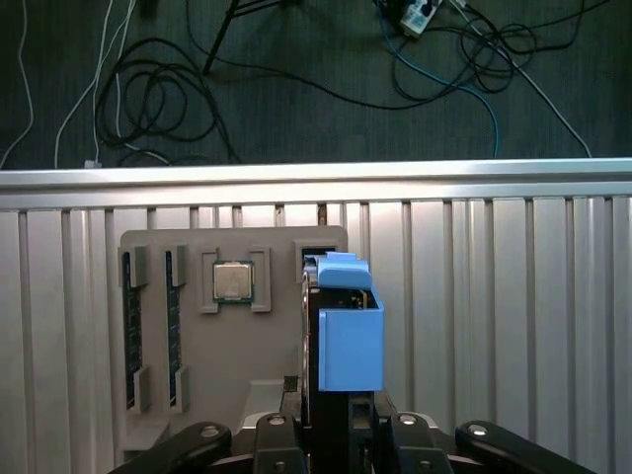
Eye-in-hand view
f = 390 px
**In this image, which is closer: the spot at <516, 192> or the blue plastic bracket at <351, 341>?**
The blue plastic bracket at <351, 341>.

**Compute the norm of the vector from the processor chip at <234, 281> to the blue plastic bracket at <351, 341>.**
247 millimeters.

**Does the spot at <289, 137> appear deeper in the image than the processor chip at <234, 281>? Write 1 for yes and 0 for no.**
1

**Between the spot at <72, 337> and the spot at <215, 134>, which is at greater depth?**
The spot at <215, 134>.

**How far is the spot at <516, 192> away from the spot at <72, 337>?**
442 millimeters.

**Less than 500 millimeters from the camera: is that where the spot at <43, 253> is? Write 1 for yes and 0 for no.**
1

